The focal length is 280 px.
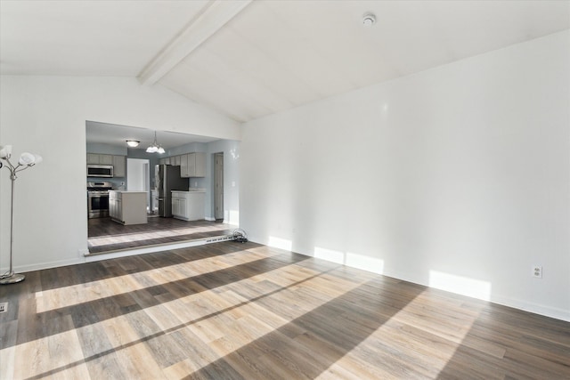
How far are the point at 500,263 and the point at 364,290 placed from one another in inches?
54.8

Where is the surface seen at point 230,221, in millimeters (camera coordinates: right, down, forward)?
(-1577, 897, 8195)

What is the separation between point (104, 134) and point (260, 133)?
14.3 ft

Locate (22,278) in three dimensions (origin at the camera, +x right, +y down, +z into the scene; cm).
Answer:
(-327, 110, 354)

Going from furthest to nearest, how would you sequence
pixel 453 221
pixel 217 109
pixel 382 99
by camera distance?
pixel 217 109
pixel 382 99
pixel 453 221

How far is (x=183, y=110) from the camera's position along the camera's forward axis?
5320 millimetres

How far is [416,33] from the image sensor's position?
2.84 meters

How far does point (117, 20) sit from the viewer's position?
9.23ft

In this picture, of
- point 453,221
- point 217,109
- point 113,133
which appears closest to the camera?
point 453,221

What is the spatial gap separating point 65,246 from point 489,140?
565cm

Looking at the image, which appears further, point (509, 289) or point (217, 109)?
point (217, 109)

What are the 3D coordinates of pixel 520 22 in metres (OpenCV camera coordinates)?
(2.10, -1.49, 2.54)

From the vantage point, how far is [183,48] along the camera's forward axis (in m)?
3.57

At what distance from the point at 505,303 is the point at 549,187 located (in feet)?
4.00

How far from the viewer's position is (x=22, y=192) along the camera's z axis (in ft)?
12.6

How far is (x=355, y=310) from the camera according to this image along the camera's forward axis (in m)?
2.77

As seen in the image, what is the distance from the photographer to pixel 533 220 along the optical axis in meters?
2.72

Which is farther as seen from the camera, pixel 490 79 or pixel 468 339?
pixel 490 79

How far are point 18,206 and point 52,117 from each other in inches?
51.1

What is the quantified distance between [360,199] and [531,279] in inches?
78.5

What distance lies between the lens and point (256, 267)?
416 cm

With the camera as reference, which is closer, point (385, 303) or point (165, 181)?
point (385, 303)

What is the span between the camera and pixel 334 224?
4.43 meters
